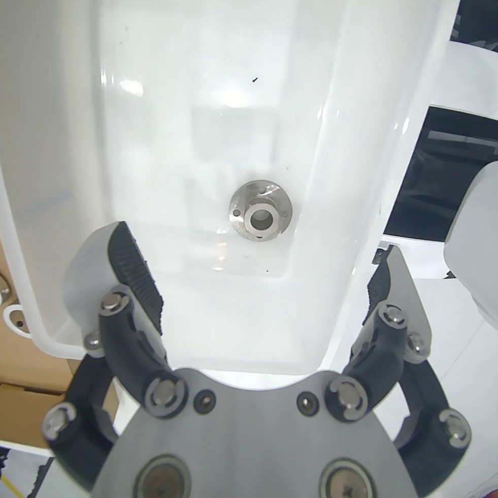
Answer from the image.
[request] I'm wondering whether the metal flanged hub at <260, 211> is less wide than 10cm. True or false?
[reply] true
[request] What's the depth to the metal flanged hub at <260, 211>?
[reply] 0.203m
